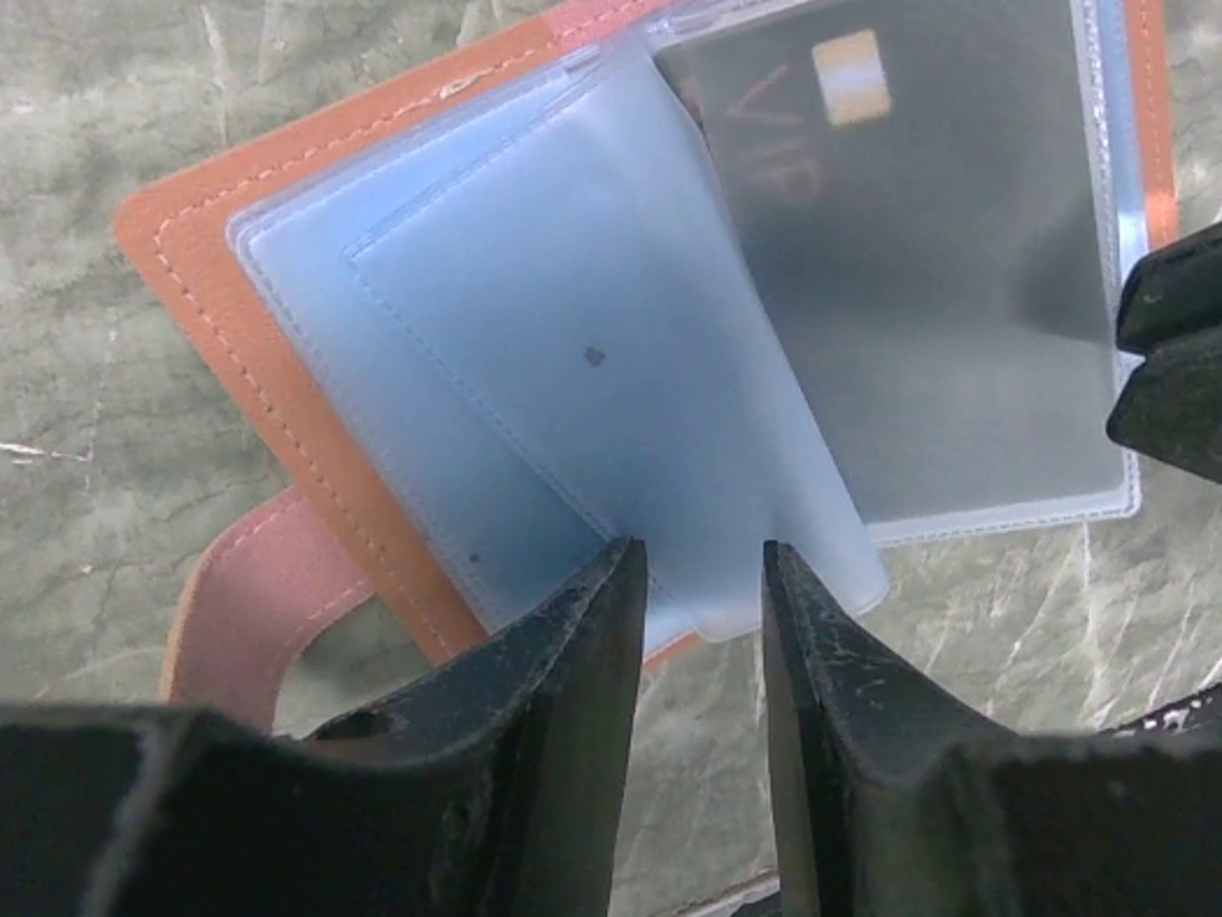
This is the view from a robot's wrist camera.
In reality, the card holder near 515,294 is 6.3 centimetres wide.
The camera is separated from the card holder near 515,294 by 13.0 centimetres.
